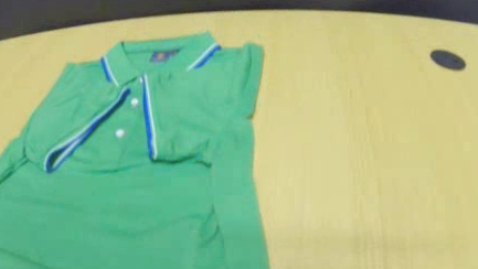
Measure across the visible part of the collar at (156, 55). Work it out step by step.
Actual size ≈ 17.5 cm
Edge pixels: (101, 67), (217, 43)
Apparent size = √((217 - 101)² + (67 - 43)²) = 118 px
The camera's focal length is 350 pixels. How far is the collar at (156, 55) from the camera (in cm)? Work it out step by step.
Depth = focal length × actual size / apparent size = 350 × 17.5 / 118 = 51.9 cm
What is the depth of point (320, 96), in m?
0.379
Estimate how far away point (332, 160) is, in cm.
31.4
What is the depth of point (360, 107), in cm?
35.5
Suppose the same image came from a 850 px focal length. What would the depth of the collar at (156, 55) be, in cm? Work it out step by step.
Depth = focal length × actual size / apparent size = 850 × 17.5 / 118 = 126.1 cm
